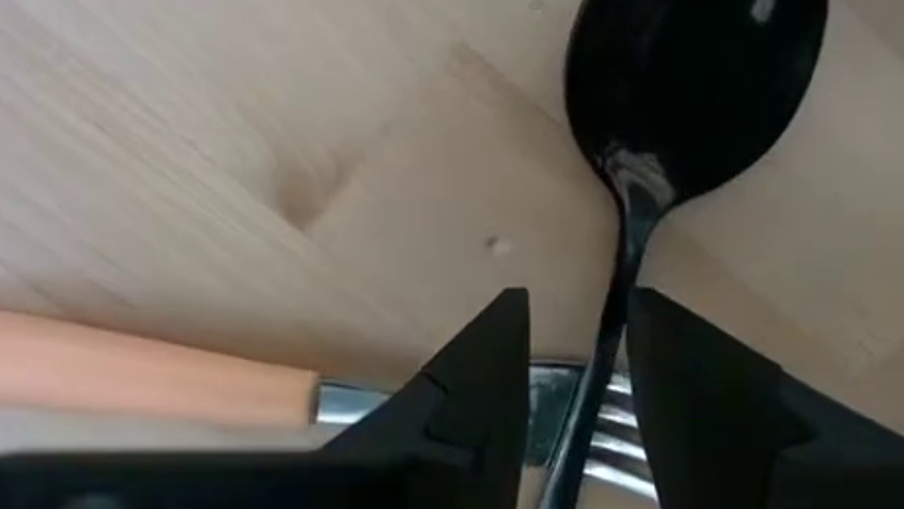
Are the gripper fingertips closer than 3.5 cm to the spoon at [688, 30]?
Nope
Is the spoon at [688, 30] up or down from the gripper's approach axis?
Up
